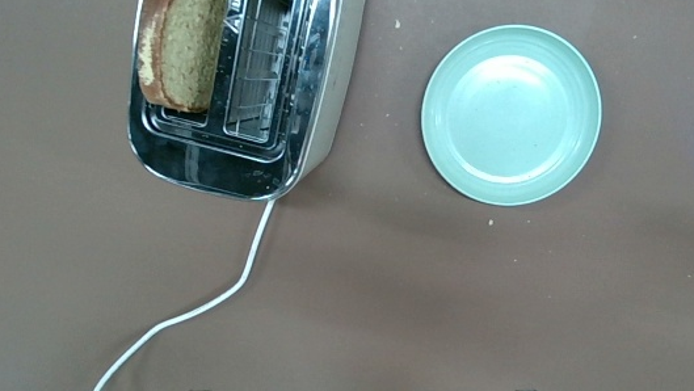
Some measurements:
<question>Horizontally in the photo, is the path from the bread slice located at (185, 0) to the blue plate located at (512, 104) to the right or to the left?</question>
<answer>right</answer>
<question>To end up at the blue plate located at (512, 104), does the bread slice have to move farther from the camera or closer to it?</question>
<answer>farther</answer>
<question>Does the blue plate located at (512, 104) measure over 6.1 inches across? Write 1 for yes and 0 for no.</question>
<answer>1</answer>
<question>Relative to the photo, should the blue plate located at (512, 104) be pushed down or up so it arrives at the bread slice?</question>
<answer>up</answer>
